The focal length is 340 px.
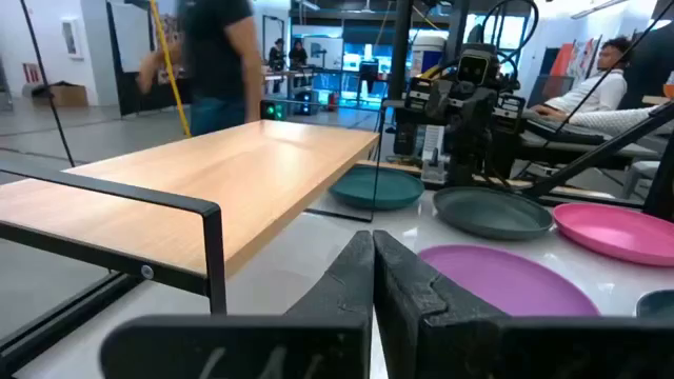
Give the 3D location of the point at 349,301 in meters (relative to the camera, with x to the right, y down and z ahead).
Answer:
(0.002, 0.020, 0.063)

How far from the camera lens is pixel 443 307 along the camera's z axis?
6.0 centimetres

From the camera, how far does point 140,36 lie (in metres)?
4.88

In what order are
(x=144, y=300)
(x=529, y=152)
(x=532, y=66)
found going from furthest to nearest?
(x=532, y=66) → (x=529, y=152) → (x=144, y=300)

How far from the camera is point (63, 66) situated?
4.79m

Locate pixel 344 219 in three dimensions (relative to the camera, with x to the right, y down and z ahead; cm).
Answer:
(0.8, 4.3, 55.5)

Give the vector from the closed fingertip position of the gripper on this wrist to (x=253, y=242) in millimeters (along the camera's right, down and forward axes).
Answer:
(-58, 8, 79)

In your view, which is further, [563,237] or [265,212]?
[563,237]

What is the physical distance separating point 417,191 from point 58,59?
6130mm

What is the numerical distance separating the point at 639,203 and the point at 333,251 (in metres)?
0.65

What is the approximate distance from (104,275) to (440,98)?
51.1 cm

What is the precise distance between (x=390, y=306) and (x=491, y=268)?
0.39m

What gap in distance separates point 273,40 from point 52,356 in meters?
4.74

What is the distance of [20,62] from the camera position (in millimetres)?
4947

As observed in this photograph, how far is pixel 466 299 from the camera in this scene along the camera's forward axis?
64 millimetres

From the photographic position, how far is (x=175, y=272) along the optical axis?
0.531 feet

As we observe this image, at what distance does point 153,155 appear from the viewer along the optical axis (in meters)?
0.32

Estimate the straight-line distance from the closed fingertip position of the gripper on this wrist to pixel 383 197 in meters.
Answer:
0.53

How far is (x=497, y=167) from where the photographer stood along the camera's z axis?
103.6 centimetres

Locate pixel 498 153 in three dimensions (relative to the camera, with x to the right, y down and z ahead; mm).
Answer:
(479, -120, 1024)

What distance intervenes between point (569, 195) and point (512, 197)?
0.588 feet

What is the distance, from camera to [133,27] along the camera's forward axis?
4.80 meters

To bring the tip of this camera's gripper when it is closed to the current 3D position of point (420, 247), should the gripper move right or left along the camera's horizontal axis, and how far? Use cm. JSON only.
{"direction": "right", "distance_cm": 10.4}

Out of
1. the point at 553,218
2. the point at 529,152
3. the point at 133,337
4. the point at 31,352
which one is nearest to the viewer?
the point at 133,337

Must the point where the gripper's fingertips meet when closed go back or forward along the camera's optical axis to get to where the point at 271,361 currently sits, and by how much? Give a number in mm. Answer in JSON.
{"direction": "back", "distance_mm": 74}

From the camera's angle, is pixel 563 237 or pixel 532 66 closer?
pixel 563 237

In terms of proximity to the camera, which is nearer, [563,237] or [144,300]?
[144,300]
